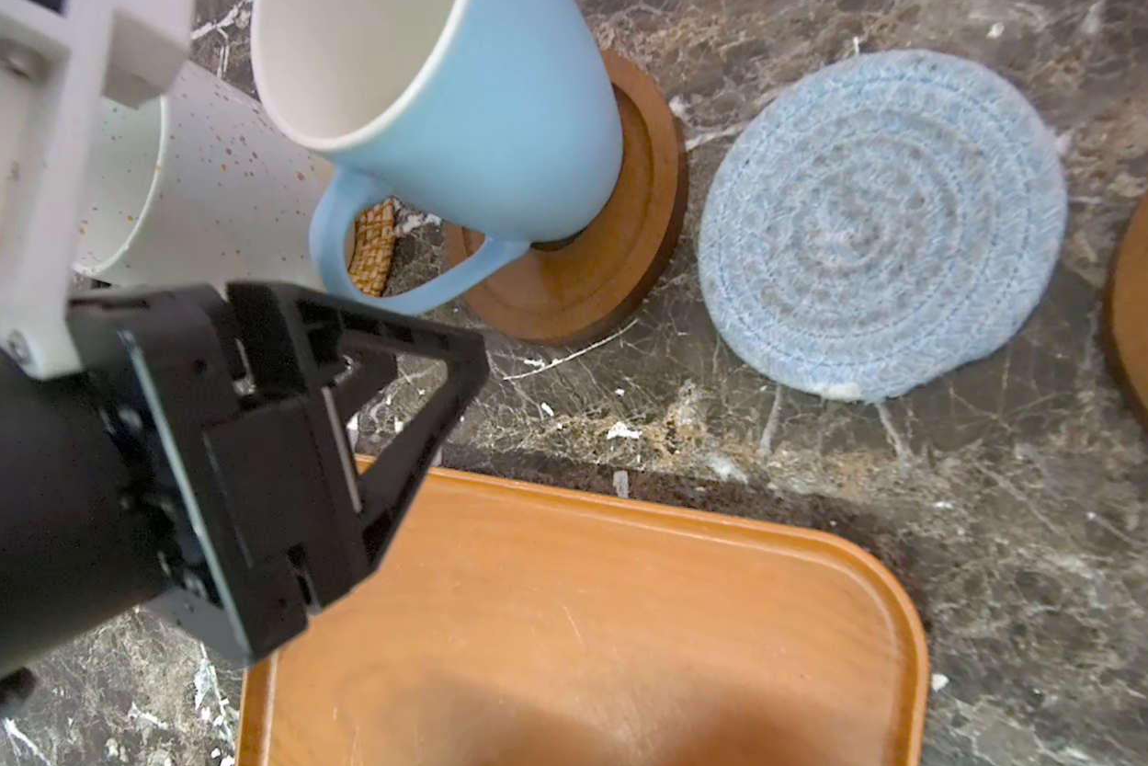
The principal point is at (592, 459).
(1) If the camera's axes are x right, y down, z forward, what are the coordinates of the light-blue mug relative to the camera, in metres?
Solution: (-0.033, -0.088, 0.150)
